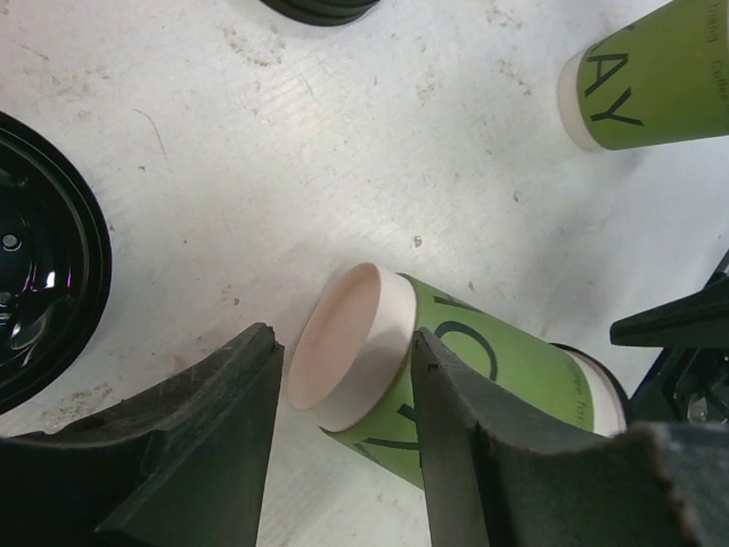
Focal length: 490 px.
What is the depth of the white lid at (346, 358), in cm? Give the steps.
Actual size: about 5.7 cm
Endpoints: (312, 419), (395, 273)
Size in pixels = sqrt((395 - 312)^2 + (419 - 273)^2) = 168 px
Depth = focal length * actual size / size in pixels = 490 * 5.7 / 168 = 16.6 cm
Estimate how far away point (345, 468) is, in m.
0.220
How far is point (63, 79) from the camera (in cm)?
16.2
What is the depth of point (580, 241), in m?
0.314
